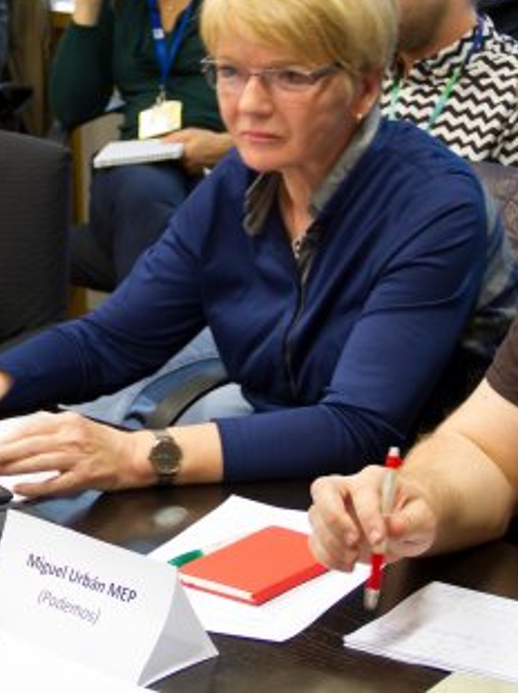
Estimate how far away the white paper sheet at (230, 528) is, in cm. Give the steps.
Edge pixels: (191, 608), (307, 518)
Physical size parallel to the image plane ≈ 14.6 cm
Size in pixels = √((307 - 191)² + (608 - 518)²) = 147 px
Focal length ≈ 1780 px
Distance from the camera = focal length × physical size / size in pixels = 1780 × 14.6 / 147 = 176.8 cm
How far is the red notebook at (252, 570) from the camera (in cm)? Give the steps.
Edge pixels: (190, 587), (306, 534)
Physical size parallel to the image plane ≈ 13.0 cm
Size in pixels = √((306 - 190)² + (587 - 534)²) = 128 px
Distance from the camera = focal length × physical size / size in pixels = 1780 × 13.0 / 128 = 180.8 cm
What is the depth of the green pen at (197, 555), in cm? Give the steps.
Edge pixels: (172, 566), (220, 545)
Physical size parallel to the image plane ≈ 5.5 cm
Size in pixels = √((220 - 172)² + (566 - 545)²) = 52 px
Distance from the camera = focal length × physical size / size in pixels = 1780 × 5.5 / 52 = 188.3 cm
